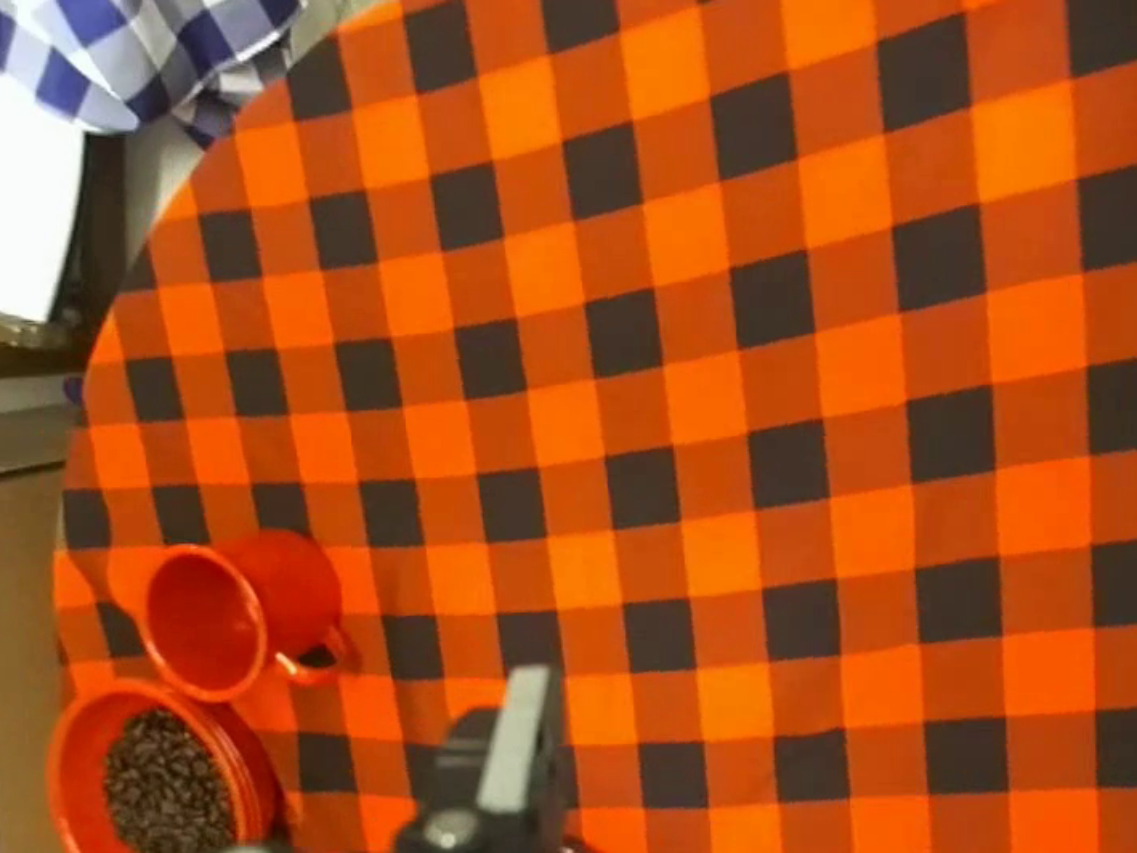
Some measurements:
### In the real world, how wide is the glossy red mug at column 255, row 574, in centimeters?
Around 11.9 cm across.

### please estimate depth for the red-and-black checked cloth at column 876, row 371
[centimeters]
The depth is 56.3 cm.

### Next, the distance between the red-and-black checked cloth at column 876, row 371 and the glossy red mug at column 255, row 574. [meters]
Roughly 0.354 m.

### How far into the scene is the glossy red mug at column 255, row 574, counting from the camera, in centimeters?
Its depth is about 65.3 cm.

